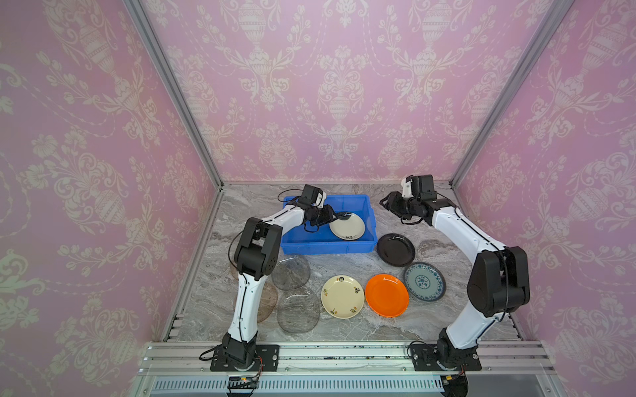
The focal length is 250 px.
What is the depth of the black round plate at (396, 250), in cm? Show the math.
Endpoints: (382, 236), (409, 263)
True size ≈ 14.7 cm
Size in the image = √((409 - 382)² + (263 - 236)²) = 38 px
Depth = focal length × true size / size in the image = 250 × 14.7 / 38 = 96.7 cm
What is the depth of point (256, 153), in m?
1.140
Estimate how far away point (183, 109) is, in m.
0.943
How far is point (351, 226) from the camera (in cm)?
105.0
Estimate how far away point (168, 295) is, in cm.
89.0
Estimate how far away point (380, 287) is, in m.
0.876
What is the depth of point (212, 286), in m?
0.911
